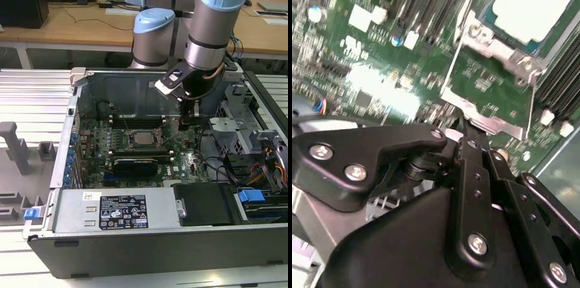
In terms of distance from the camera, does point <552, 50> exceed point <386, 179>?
Yes

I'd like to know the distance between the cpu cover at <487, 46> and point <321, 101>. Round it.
Approximately 0.13 m

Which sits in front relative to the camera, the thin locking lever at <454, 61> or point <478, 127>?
Point <478, 127>

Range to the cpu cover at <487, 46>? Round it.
Approximately 0.17 m

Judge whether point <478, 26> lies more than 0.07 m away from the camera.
Yes

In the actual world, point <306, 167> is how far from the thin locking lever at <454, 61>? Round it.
Approximately 0.14 m

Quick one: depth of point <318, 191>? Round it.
Approximately 0.07 m

